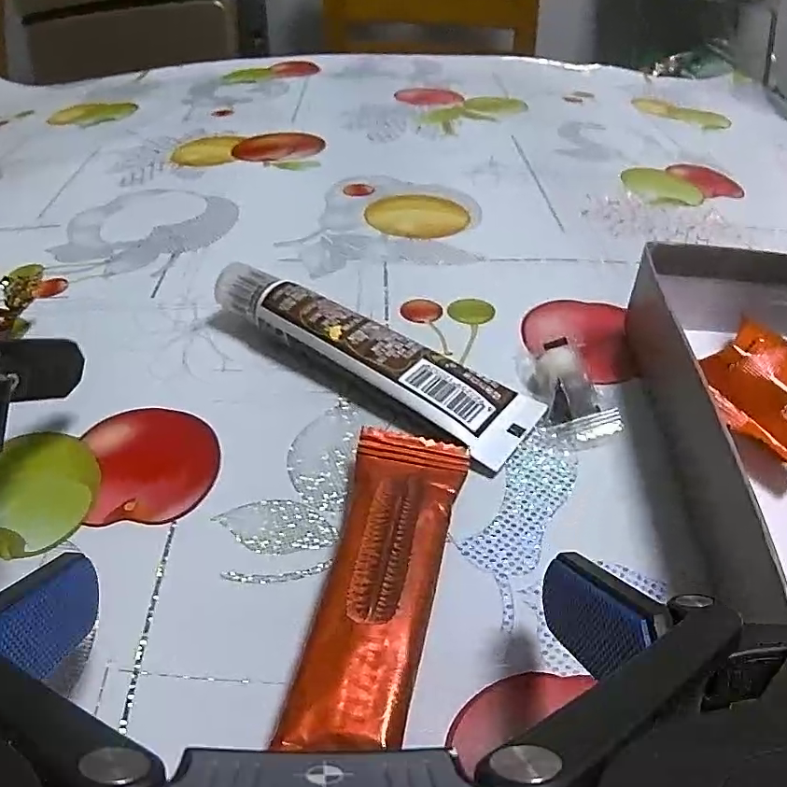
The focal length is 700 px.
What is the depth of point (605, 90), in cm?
55.0
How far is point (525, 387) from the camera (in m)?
0.24
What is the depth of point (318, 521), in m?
0.20
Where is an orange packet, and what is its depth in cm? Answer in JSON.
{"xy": [362, 652], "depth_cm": 15.0}
